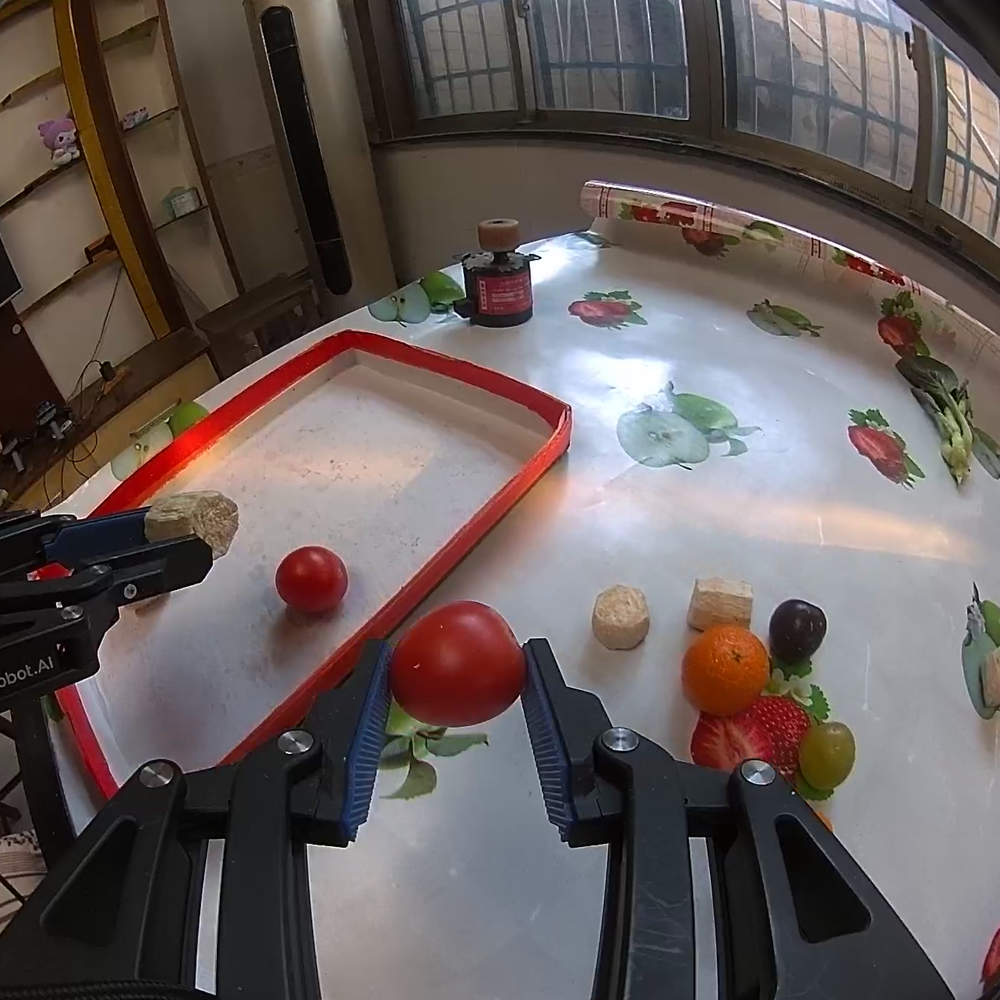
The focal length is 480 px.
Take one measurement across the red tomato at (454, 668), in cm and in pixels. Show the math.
Physical span ≈ 3.1 cm
Opposite edges: (395, 698), (514, 638)
Span in pixels = √((514 − 395)² + (698 − 638)²) = 133 px
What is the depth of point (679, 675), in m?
0.176
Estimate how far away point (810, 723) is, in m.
0.148
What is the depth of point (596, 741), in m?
0.074
